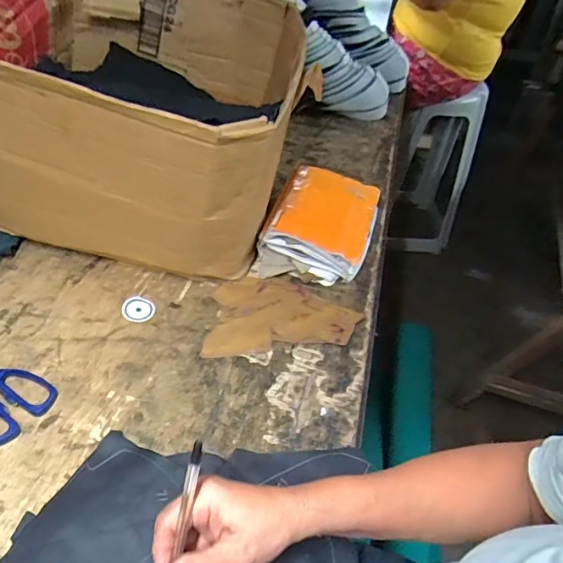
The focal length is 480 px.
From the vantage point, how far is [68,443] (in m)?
0.435

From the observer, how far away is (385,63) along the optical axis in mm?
1103

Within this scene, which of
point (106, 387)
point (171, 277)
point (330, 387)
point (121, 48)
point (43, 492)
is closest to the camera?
point (43, 492)

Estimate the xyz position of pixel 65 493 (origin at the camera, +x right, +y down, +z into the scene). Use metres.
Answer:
(-0.197, 0.193, 0.393)

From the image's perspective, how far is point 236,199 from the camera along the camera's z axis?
54.6 centimetres

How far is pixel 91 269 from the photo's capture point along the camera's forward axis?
62.6 cm

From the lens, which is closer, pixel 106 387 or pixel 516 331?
pixel 106 387

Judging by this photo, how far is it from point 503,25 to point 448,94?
0.205 metres

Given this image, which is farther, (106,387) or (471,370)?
(471,370)

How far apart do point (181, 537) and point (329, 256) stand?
424 millimetres

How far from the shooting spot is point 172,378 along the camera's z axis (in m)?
0.517

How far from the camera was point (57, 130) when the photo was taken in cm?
49.0

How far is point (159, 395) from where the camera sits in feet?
1.629

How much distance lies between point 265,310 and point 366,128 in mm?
567

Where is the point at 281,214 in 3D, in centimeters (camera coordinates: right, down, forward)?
(-0.6, -8.3, 67.7)

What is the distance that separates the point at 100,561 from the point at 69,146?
402mm

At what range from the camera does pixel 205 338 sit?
0.566 meters

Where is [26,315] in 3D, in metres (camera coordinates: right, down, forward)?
(-0.310, 0.044, 0.550)

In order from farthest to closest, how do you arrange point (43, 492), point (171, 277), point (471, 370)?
1. point (471, 370)
2. point (171, 277)
3. point (43, 492)

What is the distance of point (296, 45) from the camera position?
70.9cm

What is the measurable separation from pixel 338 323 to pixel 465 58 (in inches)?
50.78

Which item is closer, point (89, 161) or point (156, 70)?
point (89, 161)

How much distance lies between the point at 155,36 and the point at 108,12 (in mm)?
99
